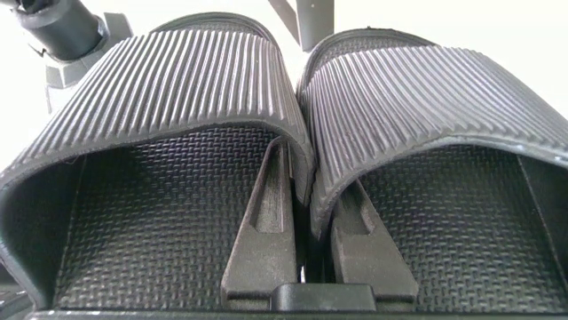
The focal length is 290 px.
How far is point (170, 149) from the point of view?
116 millimetres

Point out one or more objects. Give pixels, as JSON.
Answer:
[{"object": "black slippers", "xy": [213, 98]}]
